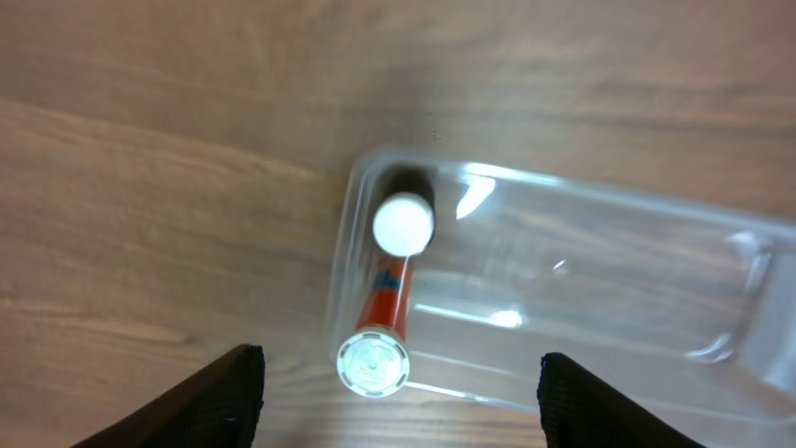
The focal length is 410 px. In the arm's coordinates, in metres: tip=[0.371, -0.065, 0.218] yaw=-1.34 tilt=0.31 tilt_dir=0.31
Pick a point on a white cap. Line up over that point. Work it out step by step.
White cap: pixel (404, 213)
Where the gripper would land: (404, 259)
Error right in the image ~ 0.000 m
Error up in the image ~ 0.024 m
Image right, in the arm's axes = (cos(yaw), sin(yaw)) = (cos(-1.34), sin(-1.34)) = (0.229, -0.973)
Image up, in the arm's axes = (-sin(yaw), cos(yaw)) = (0.973, 0.229)
Move = error right * image right + error up * image up = 0.000 * (0.229, -0.973) + 0.024 * (0.973, 0.229) = (0.023, 0.005) m
Target = tip + move = (0.371, -0.065) + (0.023, 0.005) = (0.394, -0.060) m
Distance to move = sqrt(0.023**2 + 0.005**2) = 0.024 m
Lined up already (within 0.02 m)? 0.024 >= 0.02, so no
